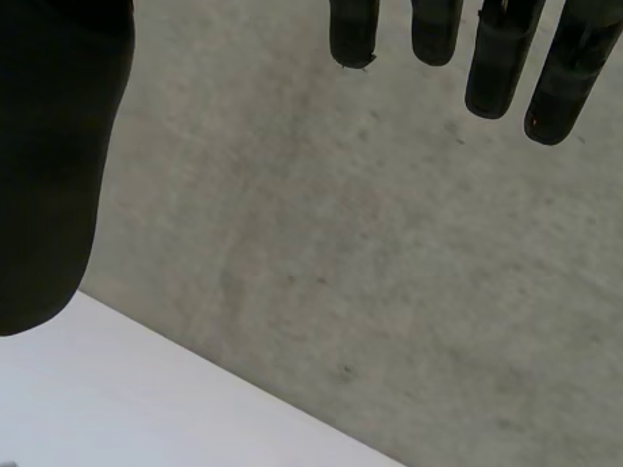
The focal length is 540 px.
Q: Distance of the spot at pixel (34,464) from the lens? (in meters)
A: It's about 0.431 meters away.
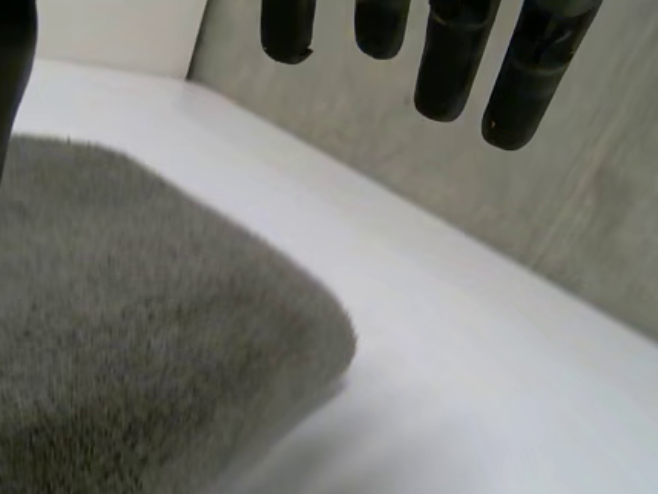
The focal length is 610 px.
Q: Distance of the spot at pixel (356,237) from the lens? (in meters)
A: It's about 0.541 meters away.
